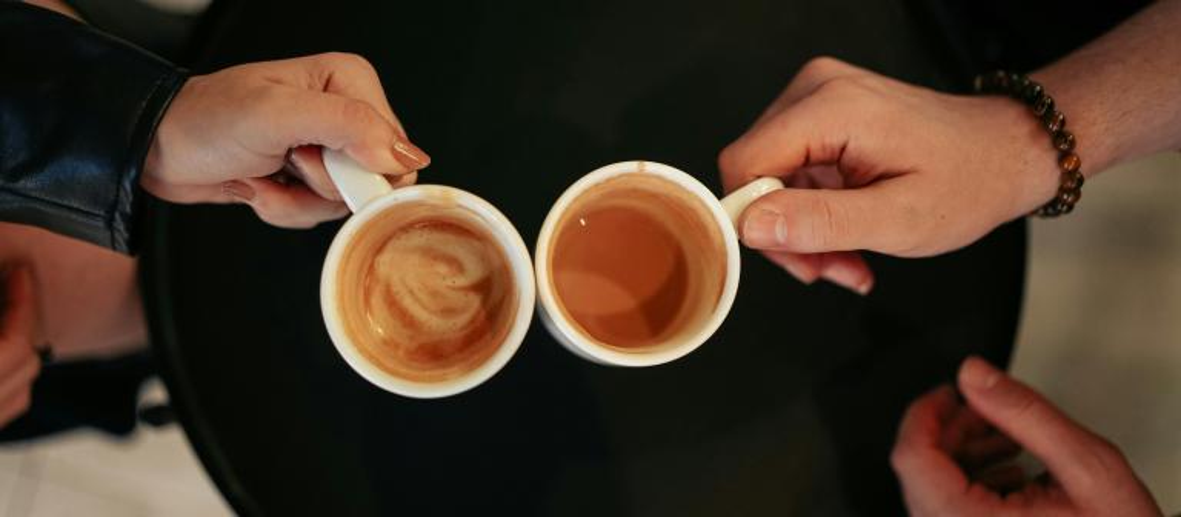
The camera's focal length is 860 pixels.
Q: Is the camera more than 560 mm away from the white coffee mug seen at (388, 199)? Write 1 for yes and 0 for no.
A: 0
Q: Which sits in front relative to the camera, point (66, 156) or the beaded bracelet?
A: point (66, 156)
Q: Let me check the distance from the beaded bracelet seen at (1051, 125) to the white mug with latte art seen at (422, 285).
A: 282 mm
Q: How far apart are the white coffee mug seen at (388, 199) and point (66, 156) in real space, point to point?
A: 128 mm
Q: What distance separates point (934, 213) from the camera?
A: 363 mm
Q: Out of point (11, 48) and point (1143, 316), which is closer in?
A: point (11, 48)
